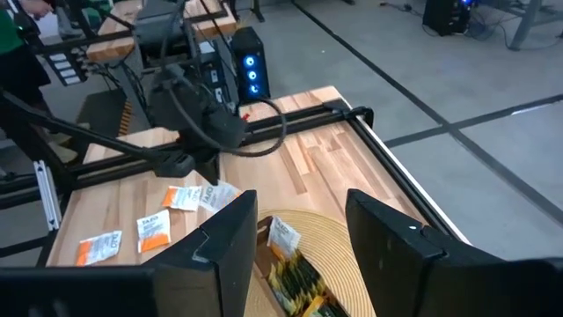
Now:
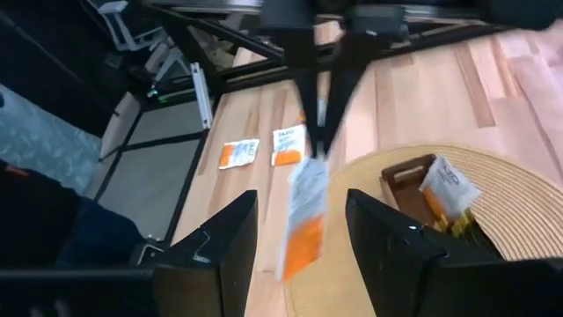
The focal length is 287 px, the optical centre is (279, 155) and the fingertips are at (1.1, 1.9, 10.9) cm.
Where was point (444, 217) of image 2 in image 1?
[283, 257]
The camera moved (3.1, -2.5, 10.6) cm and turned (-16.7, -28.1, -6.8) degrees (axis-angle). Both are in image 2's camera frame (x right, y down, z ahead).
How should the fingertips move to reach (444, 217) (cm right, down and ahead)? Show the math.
Same point in image 1: (283, 257)
Lens distortion: small
Corrected for the turn = (283, 257) rotated by (16.7, 28.1, 6.8) degrees = (424, 184)
Parallax in y = 184 − 217 = -33 px
Pixels from centre = 184 − 155 = 29 px
Depth = (focal length × move down − pixels from centre × move ahead) / parallax = (287 × (-2.5) − 29 × 10.6) / (-33) = (-717.5 − 307.4) / (-33) = -1024.9 / (-33) = 31.1 cm
Right of the camera ≈ 18.1 cm
Down from the camera ≈ 6.7 cm
From the fingertips = (right, down, depth) − fingertips = (18.1, 6.7, 31.1) − (1.1, 1.9, 10.9) = (17.0, 4.8, 20.2) cm
Between the fingers? no
